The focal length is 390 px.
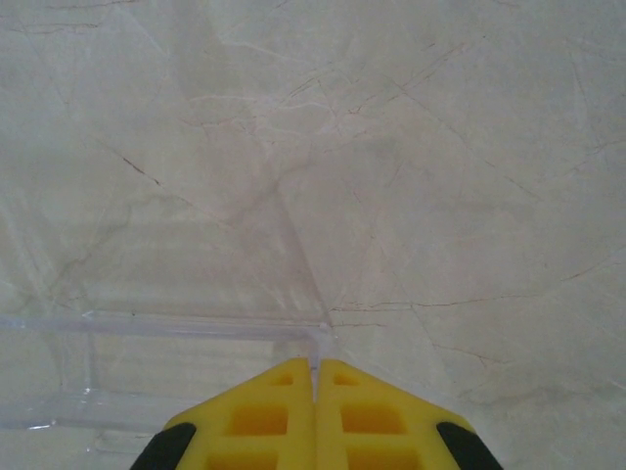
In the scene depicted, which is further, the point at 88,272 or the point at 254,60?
the point at 88,272

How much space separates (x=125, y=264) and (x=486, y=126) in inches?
5.67

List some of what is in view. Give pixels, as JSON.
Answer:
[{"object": "clear plastic box", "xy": [177, 328]}]

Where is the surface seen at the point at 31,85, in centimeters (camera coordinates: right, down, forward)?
(-10.6, -5.8, 14.6)

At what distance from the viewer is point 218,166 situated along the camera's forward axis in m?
0.142

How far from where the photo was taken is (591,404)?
140mm

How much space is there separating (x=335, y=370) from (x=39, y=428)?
0.546ft

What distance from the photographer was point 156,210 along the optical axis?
0.486 ft

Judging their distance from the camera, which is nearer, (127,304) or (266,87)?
(266,87)

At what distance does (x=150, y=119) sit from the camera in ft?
0.467

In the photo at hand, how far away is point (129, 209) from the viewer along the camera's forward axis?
0.149 m

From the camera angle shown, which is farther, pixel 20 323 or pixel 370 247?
pixel 20 323

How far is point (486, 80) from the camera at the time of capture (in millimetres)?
127

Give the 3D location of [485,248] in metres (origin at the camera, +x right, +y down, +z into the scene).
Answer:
(0.063, 0.004, 0.136)

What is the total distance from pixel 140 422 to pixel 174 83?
5.54 inches

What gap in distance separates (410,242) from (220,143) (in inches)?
3.07

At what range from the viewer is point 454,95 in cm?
12.9

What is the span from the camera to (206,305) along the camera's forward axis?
152 millimetres
